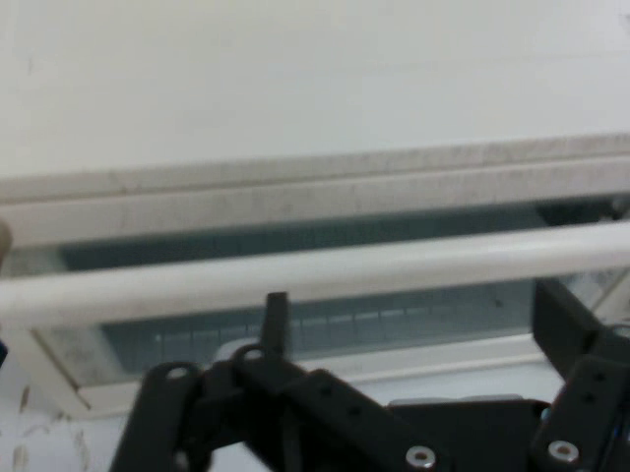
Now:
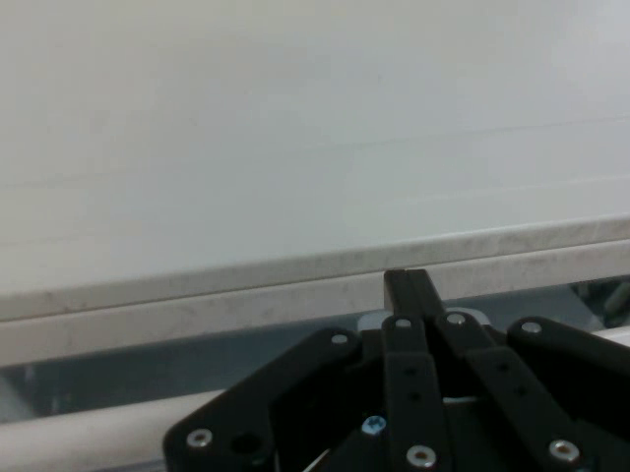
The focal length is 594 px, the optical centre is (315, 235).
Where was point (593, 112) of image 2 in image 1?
[574, 51]
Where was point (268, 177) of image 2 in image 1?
[290, 93]
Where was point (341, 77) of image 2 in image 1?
[355, 15]
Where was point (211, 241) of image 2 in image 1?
[241, 140]
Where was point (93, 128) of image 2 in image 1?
[142, 49]
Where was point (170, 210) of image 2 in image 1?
[208, 116]
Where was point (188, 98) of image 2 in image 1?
[223, 28]
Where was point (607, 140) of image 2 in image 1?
[584, 74]
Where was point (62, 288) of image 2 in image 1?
[120, 170]
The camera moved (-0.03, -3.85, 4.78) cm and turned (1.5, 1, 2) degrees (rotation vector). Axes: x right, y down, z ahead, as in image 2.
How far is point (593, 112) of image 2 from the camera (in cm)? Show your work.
Match in image 1: (574, 51)
Lens distortion: small
Corrected for the turn = (574, 51) rotated by (-1.5, -1, -2) degrees = (554, 61)
Parallax in y = 61 − 112 = -51 px
Pixels from centre = 61 − 235 = -174 px
Depth = (focal length × move down − pixels from centre × move ahead) / parallax = (594 × (-3.85) − (-174) × 4.78) / (-51) = (-2286.9 − (-831.72)) / (-51) = -1455.18 / (-51) = 28.5 cm
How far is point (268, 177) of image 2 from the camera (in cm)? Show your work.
Match in image 1: (290, 93)
Lens distortion: small
Corrected for the turn = (290, 93) rotated by (-1.5, -1, -2) degrees = (275, 110)
Parallax in y = 110 − 177 = -67 px
Pixels from centre = 110 − 235 = -125 px
Depth = (focal length × move down − pixels from centre × move ahead) / parallax = (594 × (-3.85) − (-125) × 4.78) / (-67) = (-2286.9 − (-597.5)) / (-67) = -1689.4 / (-67) = 25.2 cm
